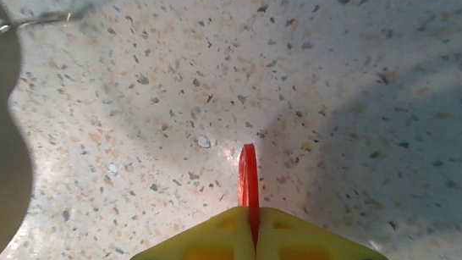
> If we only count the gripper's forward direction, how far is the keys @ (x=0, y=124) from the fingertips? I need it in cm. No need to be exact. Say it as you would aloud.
five centimetres
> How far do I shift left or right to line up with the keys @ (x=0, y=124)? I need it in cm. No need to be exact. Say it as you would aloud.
left eleven centimetres
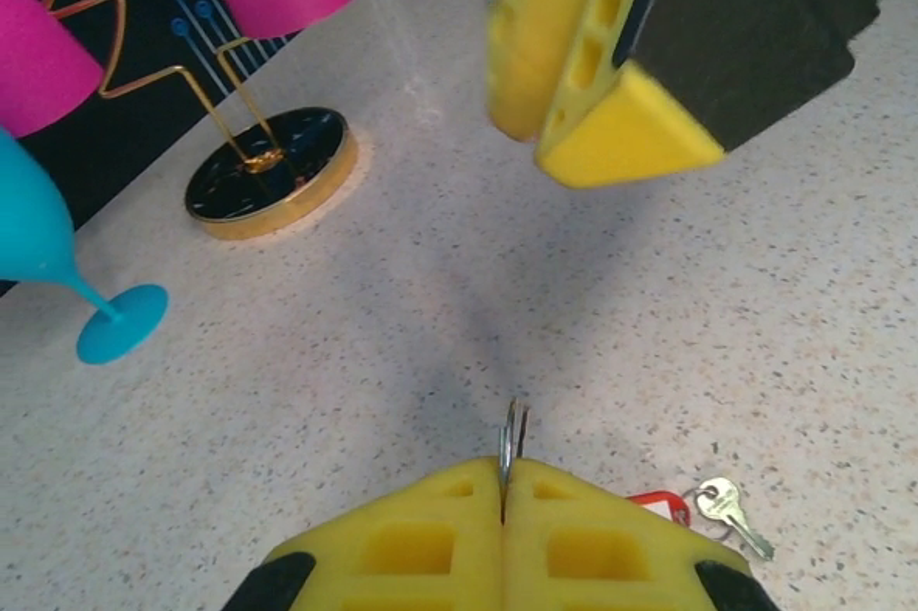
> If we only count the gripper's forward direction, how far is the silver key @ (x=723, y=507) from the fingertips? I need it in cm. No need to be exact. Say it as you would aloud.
eleven centimetres
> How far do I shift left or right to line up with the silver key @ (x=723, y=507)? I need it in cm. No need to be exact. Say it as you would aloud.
right nine centimetres
